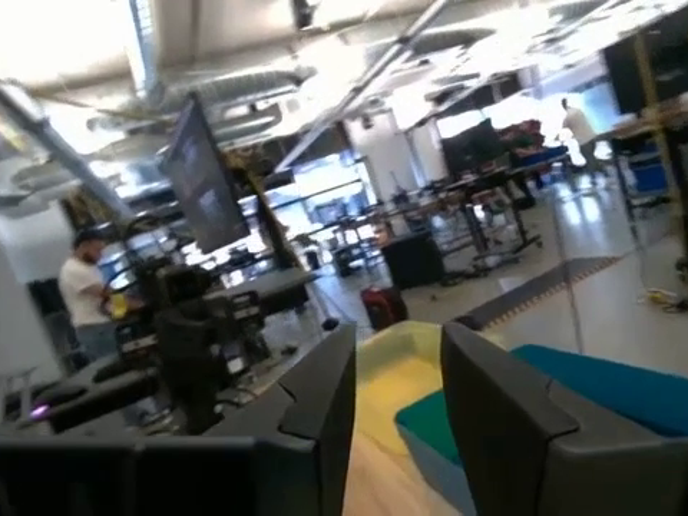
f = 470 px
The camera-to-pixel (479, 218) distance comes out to 4.85 m.
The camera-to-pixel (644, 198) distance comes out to 3.76 m.
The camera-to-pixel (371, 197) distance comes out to 5.27 m.
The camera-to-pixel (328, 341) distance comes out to 0.09 m.
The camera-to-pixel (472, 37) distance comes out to 5.10 m.
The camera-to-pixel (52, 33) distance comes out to 3.25 m.
